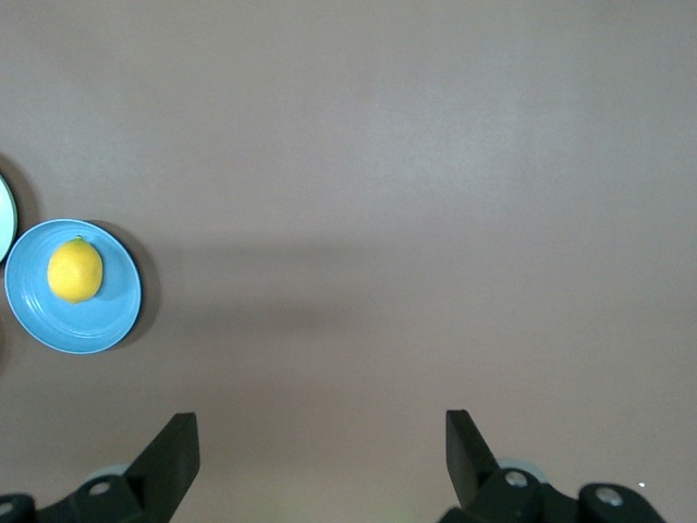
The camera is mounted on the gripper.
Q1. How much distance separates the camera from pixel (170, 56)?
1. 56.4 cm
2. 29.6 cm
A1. 1.

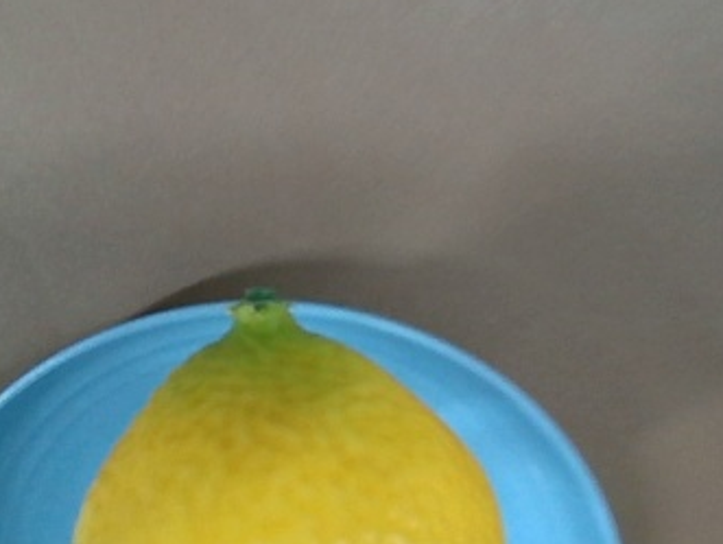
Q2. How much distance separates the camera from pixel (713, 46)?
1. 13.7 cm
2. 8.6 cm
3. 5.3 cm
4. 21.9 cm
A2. 4.

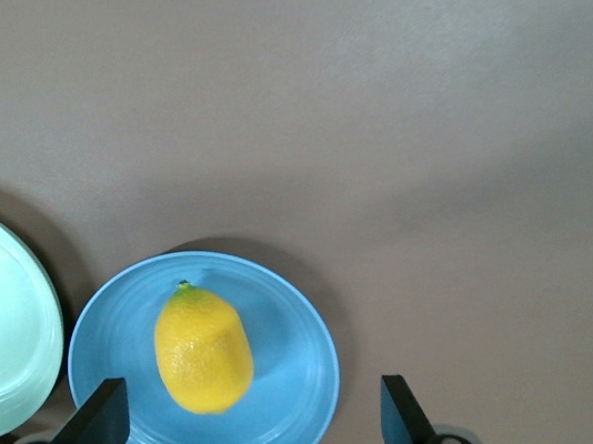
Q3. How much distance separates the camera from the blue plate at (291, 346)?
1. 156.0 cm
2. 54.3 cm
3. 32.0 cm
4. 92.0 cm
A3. 3.

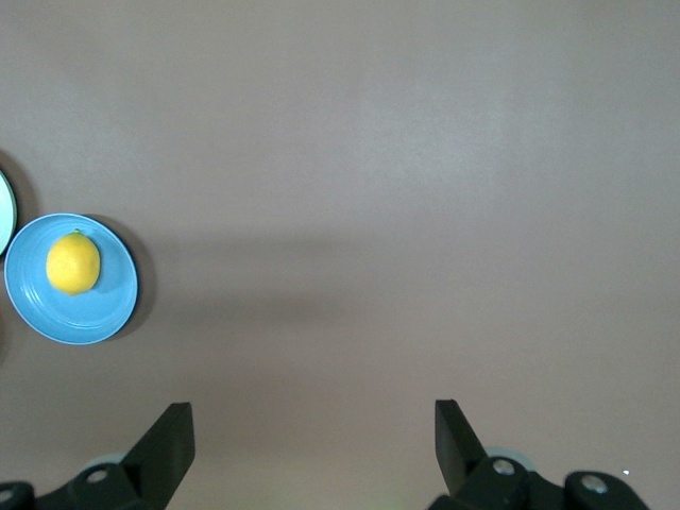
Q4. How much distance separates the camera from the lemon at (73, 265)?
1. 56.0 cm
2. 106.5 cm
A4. 1.

